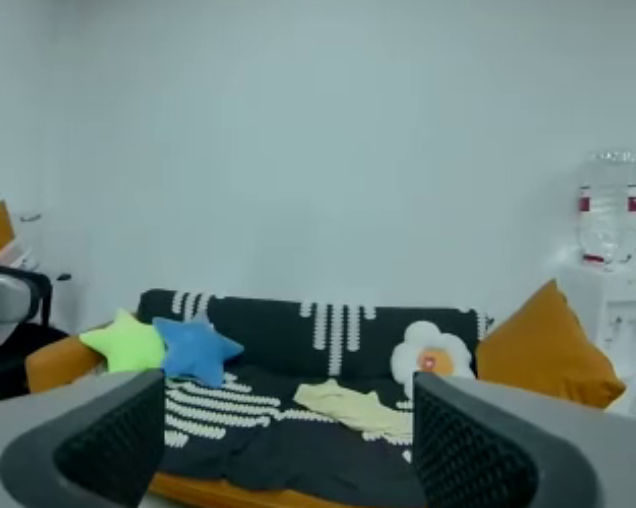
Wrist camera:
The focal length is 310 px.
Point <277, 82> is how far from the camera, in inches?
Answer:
48.2 inches
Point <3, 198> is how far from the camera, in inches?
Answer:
44.5 inches
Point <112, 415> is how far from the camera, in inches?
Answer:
2.3 inches
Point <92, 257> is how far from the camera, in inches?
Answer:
55.4 inches
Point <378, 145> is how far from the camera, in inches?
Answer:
47.9 inches
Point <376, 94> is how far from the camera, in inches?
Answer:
46.9 inches
